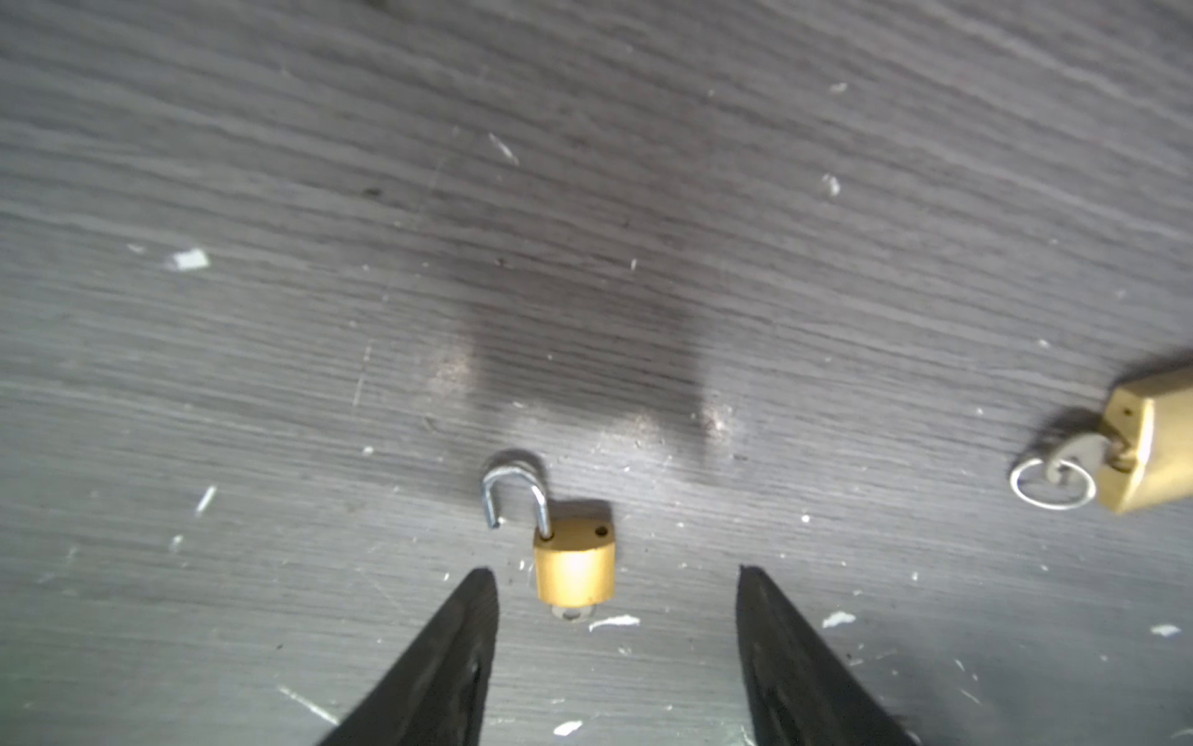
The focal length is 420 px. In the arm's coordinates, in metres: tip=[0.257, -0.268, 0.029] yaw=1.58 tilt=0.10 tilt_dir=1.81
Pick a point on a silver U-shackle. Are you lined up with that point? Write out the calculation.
Silver U-shackle: pixel (511, 467)
Spot straight below the gripper: (603, 550)
Error right in the image ≈ -0.022 m
Error up in the image ≈ 0.020 m
Image right, in the arm's axes = (cos(yaw), sin(yaw)) = (cos(1.58), sin(1.58)) = (-0.009, 1.000)
Image up, in the arm's axes = (-sin(yaw), cos(yaw)) = (-1.000, -0.009)
Move = error right · image right + error up · image up = -0.022 · (-0.009, 1.000) + 0.020 · (-1.000, -0.009) = (-0.020, -0.022) m
Goal = tip + move = (0.257, -0.268) + (-0.020, -0.022) = (0.237, -0.290) m
Length of the move = √((-0.020)² + (-0.022)²) = 0.030 m
Lined up (within 0.02 m)? 0.030 ≥ 0.02, so no
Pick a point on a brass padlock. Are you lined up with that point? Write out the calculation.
Brass padlock: pixel (573, 542)
Spot straight below the gripper: (603, 550)
Error right in the image ≈ -0.008 m
Error up in the image ≈ 0.002 m
Image right, in the arm's axes = (cos(yaw), sin(yaw)) = (cos(1.58), sin(1.58)) = (-0.009, 1.000)
Image up, in the arm's axes = (-sin(yaw), cos(yaw)) = (-1.000, -0.009)
Move = error right · image right + error up · image up = -0.008 · (-0.009, 1.000) + 0.002 · (-1.000, -0.009) = (-0.002, -0.008) m
Goal = tip + move = (0.257, -0.268) + (-0.002, -0.008) = (0.255, -0.276) m
Length of the move = √((-0.002)² + (-0.008)²) = 0.008 m
Lined up (within 0.02 m)? 0.008 < 0.02, so yes
